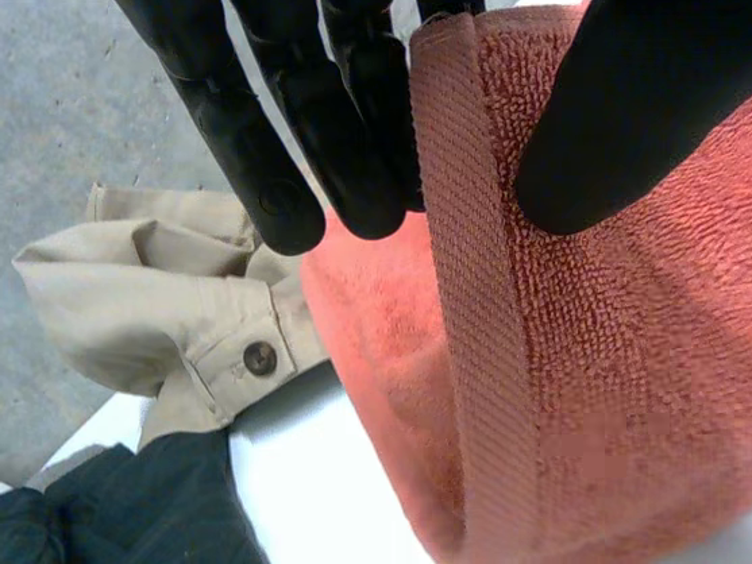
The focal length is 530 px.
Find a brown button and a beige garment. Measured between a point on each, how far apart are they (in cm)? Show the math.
Brown button: pixel (259, 355), depth ≈ 27.4 cm
Beige garment: pixel (164, 300), depth ≈ 30.9 cm
Gap across the image ≈ 7.2 cm
Depth gap = 30.9 − 27.4 = 3.5 cm
Distance = √(gap across the image² + depth gap²) = √(7.2² + 3.5²) = 8.0 cm
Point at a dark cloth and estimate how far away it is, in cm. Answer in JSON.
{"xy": [164, 506], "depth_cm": 26.8}
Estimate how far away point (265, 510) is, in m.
0.252
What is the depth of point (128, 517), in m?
0.271
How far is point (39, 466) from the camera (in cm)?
56.4
